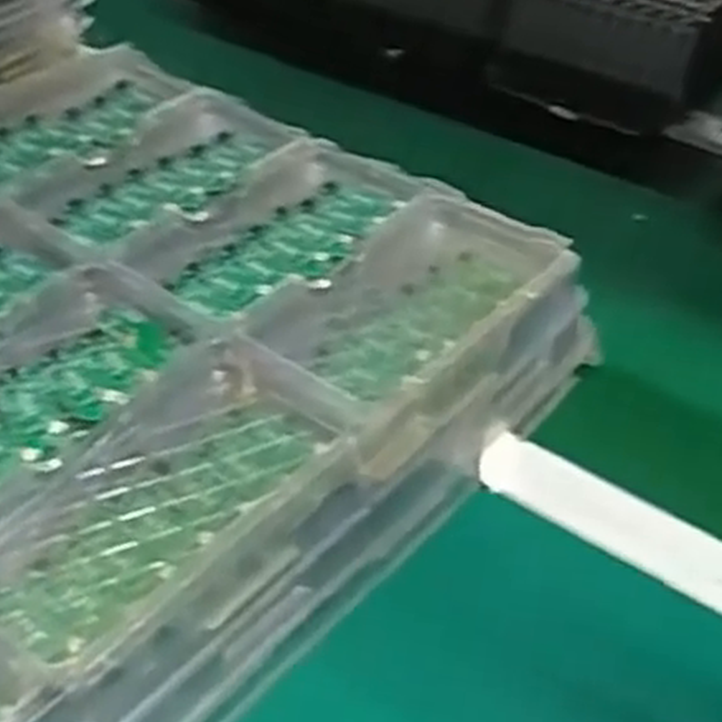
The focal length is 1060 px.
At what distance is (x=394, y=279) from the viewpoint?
23.17 inches

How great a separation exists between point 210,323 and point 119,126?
9.21 inches

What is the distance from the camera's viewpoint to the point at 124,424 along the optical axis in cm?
48.5

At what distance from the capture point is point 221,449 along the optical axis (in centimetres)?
48.5

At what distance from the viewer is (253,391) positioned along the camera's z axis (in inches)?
20.05

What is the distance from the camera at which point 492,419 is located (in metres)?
0.55

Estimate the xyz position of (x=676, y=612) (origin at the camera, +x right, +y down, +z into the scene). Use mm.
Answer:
(146, 116, 495)

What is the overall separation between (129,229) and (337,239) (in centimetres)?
11.9

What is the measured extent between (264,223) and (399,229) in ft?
0.26

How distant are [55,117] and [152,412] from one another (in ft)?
0.99

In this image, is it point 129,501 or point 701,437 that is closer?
point 129,501

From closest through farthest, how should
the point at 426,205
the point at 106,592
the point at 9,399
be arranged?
1. the point at 106,592
2. the point at 9,399
3. the point at 426,205

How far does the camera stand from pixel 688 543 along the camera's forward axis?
537 millimetres

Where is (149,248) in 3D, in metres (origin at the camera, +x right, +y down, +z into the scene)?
(-0.118, -0.063, 0.588)

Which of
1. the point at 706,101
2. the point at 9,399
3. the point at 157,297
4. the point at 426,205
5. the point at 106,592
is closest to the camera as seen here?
the point at 106,592

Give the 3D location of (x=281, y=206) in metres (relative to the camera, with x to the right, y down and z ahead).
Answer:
(-0.047, -0.091, 0.623)

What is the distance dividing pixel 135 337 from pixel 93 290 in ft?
0.16

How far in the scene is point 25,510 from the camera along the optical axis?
449 mm

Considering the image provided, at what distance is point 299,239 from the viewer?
600mm

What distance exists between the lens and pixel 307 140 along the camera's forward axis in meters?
0.66

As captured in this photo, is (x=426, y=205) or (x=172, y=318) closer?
(x=172, y=318)

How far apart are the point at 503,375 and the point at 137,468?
193 mm

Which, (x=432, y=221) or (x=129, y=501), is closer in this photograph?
(x=129, y=501)
